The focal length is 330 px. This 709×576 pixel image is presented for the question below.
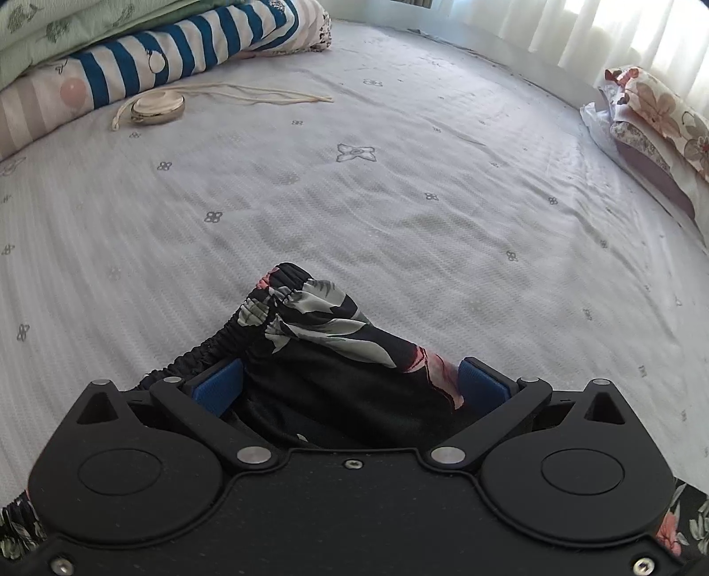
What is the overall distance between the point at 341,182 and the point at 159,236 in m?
0.146

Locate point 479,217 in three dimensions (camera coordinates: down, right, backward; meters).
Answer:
(-0.052, 0.108, -0.271)

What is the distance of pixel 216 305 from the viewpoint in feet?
0.546

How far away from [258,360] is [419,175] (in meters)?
0.231

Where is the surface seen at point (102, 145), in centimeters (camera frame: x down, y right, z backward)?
(-13.1, -25.0, -23.7)

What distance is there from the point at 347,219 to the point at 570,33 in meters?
1.369

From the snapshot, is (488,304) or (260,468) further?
(488,304)

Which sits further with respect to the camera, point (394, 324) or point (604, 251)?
point (604, 251)

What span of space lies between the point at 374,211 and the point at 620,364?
0.240m

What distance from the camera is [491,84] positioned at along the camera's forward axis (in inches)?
29.34

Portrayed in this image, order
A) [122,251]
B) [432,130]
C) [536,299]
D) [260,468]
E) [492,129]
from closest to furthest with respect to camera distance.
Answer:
[260,468], [122,251], [536,299], [432,130], [492,129]

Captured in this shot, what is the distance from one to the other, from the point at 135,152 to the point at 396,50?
77.7cm

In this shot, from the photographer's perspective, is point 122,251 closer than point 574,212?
Yes

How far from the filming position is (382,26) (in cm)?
111.9

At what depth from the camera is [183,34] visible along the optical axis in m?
0.331

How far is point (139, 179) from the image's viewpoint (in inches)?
8.50

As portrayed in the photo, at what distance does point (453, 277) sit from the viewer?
8.54 inches

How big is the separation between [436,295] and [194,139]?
9.91 inches

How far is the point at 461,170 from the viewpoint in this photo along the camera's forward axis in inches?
12.71

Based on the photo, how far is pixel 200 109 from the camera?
307 mm

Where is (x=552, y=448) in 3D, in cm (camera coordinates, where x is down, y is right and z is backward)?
(3.6, 4.2, -5.4)

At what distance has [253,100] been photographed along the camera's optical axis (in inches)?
13.23

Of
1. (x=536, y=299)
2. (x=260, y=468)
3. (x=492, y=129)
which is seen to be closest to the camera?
(x=260, y=468)
